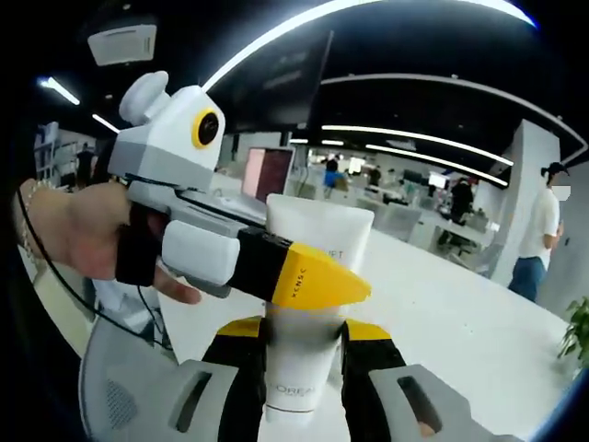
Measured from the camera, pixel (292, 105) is 0.491m away.
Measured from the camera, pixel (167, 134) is 0.078m away.
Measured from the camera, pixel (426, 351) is 0.326m away.
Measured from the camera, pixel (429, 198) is 3.283m away.
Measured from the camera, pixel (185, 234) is 0.068m away.
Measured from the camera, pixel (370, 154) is 5.185m away.
